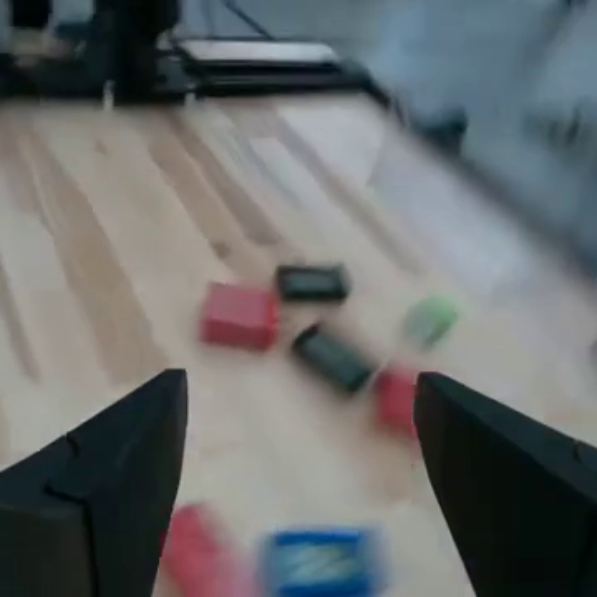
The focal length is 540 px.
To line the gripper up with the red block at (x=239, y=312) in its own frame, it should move 0.021 m to the left and 0.099 m down.
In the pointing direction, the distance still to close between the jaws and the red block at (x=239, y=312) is 0.292 m.
